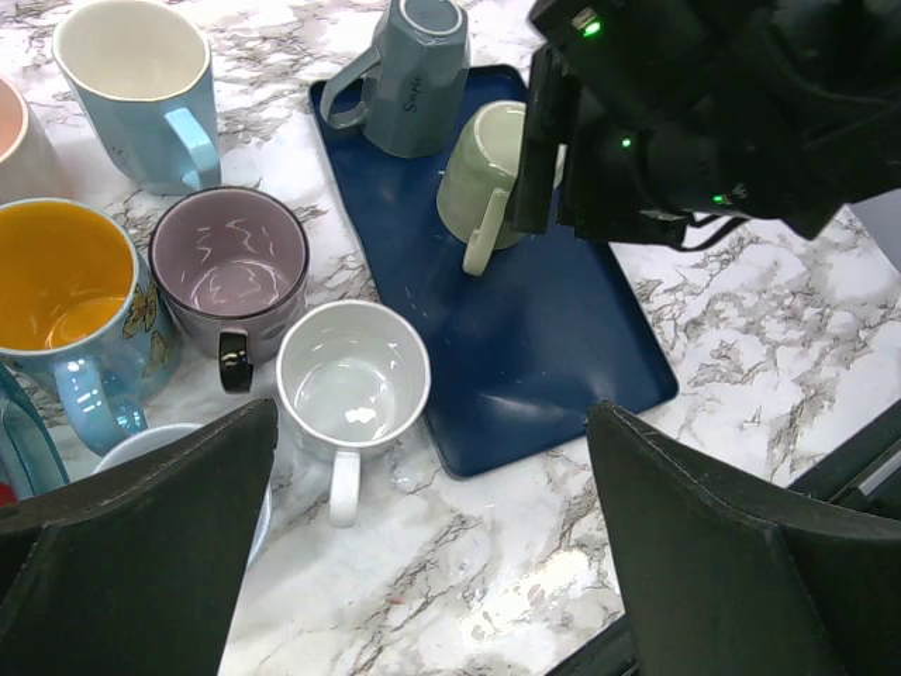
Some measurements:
Tell me which way, left or right, the TCP should go for the white mug at x=352, y=365.
left
Does the hand's line of travel pass the grey-blue mug at x=414, y=69 at a distance of 30 millimetres or less?
nope
Along the gripper's forward direction, how far do the fingertips have left to the dark blue rectangular tray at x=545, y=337? Answer in mm.
215 millimetres
